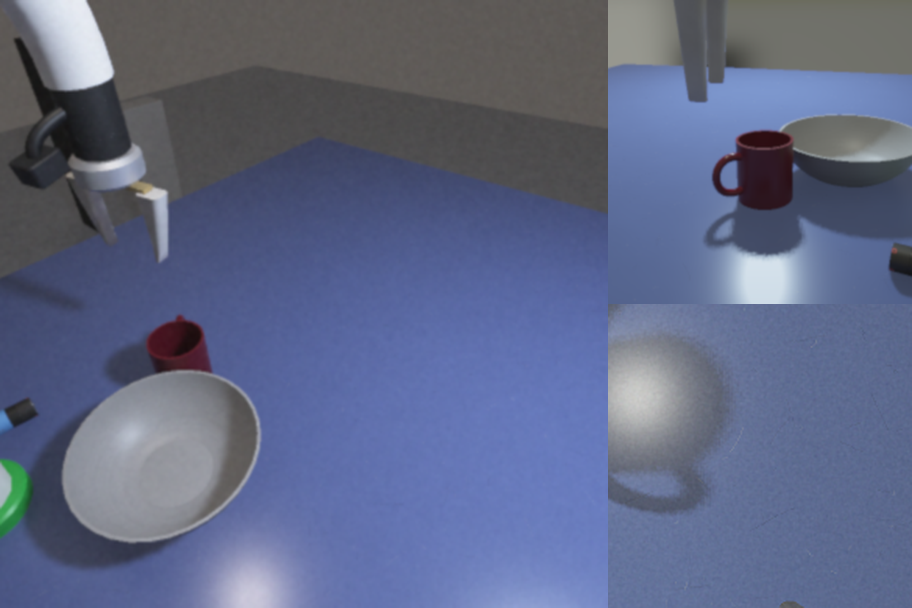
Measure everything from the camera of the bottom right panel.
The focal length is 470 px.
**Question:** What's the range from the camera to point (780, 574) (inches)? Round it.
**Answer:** approx. 12 in

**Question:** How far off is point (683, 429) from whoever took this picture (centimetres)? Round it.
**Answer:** approx. 27 cm

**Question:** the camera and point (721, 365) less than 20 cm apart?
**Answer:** no

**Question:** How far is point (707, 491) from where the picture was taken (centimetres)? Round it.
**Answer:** approx. 28 cm

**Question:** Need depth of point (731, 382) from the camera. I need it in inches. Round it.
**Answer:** approx. 11 in

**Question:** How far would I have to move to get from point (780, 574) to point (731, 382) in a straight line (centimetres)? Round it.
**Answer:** approx. 12 cm

